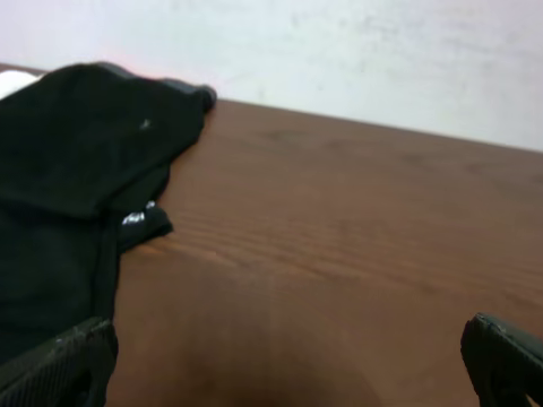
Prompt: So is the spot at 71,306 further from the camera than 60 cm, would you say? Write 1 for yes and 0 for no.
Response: 0

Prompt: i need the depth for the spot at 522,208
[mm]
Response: The spot at 522,208 sits 445 mm from the camera.

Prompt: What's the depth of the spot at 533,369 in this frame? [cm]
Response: The estimated depth of the spot at 533,369 from the camera is 6.7 cm.

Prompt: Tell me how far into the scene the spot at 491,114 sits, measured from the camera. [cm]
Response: The spot at 491,114 appears at a camera distance of 57.0 cm.

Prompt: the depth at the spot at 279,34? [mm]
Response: From the viewpoint of this photo, the spot at 279,34 is 534 mm away.

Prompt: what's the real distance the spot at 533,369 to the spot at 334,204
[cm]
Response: The 3D distance between the spot at 533,369 and the spot at 334,204 comes to 34.0 cm.

